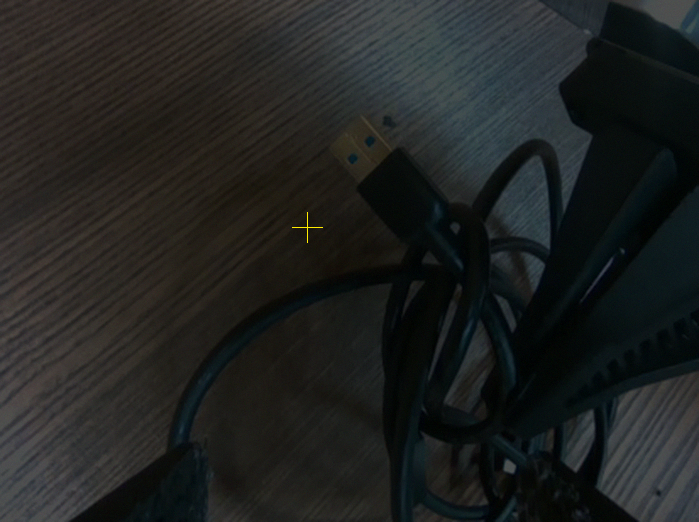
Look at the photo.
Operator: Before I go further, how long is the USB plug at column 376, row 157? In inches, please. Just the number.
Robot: 1.4
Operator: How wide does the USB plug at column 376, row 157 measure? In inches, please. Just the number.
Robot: 0.6
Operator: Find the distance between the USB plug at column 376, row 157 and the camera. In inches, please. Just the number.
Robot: 5.3
